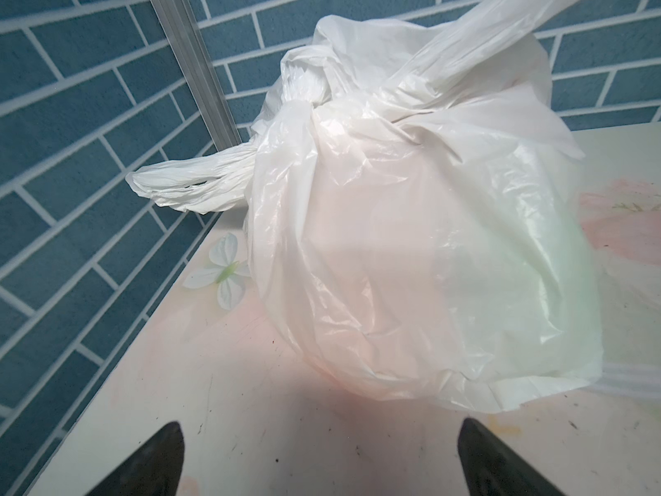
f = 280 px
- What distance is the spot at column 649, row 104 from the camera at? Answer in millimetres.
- ~341 mm.
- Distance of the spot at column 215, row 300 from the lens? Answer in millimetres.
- ~262 mm.
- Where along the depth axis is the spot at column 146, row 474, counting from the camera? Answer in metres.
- ~0.066 m.
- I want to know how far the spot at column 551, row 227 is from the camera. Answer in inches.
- ~4.8 in.
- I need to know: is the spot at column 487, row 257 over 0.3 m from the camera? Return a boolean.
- False
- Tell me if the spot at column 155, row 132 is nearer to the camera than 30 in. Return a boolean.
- True
